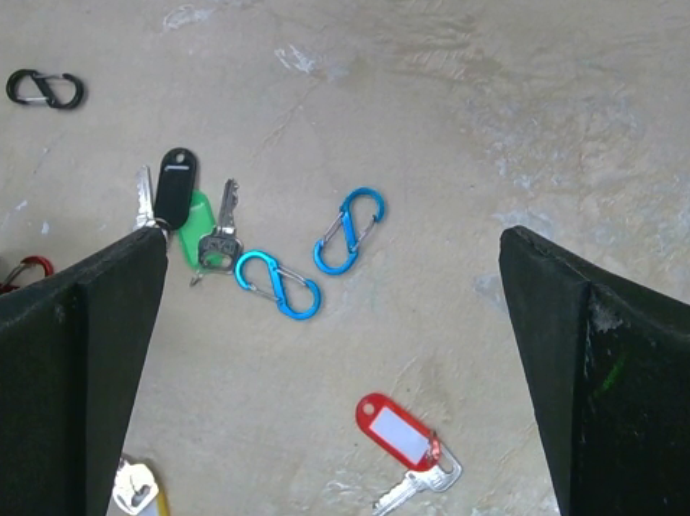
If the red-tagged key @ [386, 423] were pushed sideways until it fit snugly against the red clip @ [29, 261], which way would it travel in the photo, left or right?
Left.
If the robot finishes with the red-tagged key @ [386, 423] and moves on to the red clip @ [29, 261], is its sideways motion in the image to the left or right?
Left.
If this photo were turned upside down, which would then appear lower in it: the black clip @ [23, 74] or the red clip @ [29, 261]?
The black clip.
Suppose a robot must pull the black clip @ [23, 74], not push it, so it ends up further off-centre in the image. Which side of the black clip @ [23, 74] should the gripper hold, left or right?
Left.
